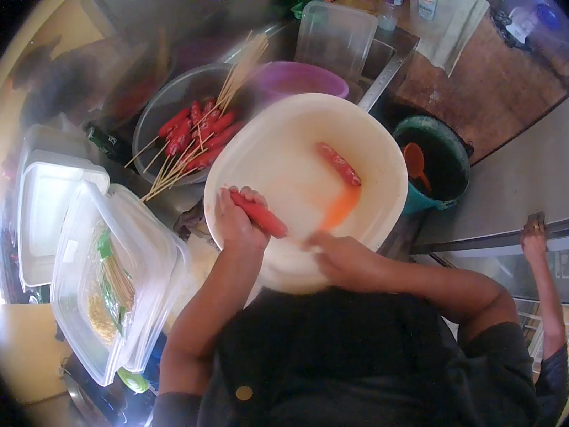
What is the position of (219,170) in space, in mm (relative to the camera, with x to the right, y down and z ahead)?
(-112, -73, 361)

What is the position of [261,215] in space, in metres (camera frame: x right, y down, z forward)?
(-0.034, 0.003, 0.324)

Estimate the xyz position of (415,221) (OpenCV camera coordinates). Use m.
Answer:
(0.798, 0.046, 1.165)

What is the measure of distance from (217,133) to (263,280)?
32.3cm

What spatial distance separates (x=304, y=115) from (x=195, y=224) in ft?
1.055

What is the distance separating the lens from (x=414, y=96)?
0.811 m

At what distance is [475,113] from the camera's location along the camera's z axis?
0.634m

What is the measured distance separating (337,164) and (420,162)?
0.793m

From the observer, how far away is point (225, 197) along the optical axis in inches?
13.52

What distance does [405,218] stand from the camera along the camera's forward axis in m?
1.188

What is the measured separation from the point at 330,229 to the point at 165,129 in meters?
0.456

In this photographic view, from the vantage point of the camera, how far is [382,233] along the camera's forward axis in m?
0.341

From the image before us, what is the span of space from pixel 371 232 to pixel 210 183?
290 mm

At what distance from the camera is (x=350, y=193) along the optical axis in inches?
17.28

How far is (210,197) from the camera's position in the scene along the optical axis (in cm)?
35.5

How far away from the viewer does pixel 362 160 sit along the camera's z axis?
41.5 cm

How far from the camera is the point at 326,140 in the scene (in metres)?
0.432

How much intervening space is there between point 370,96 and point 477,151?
33.07 inches
